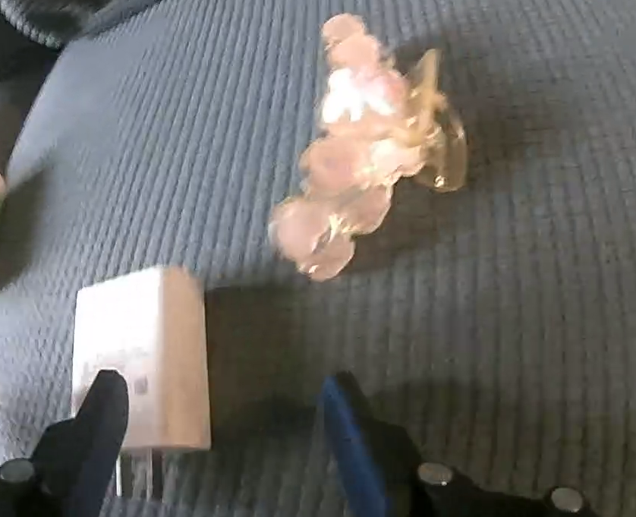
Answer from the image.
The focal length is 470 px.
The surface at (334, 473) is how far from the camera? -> 123 mm
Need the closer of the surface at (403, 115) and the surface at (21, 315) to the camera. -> The surface at (403, 115)
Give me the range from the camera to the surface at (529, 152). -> 143 mm
